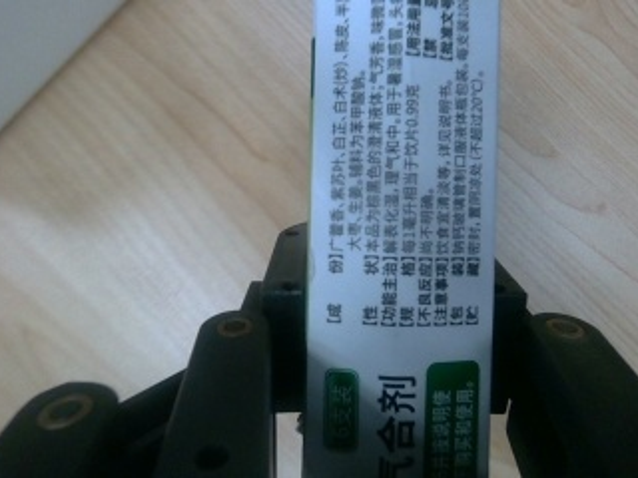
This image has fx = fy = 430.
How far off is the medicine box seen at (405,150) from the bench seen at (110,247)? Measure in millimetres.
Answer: 162
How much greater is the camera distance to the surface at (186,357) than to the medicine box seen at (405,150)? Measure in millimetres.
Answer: 122
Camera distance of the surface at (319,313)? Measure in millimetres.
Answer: 71
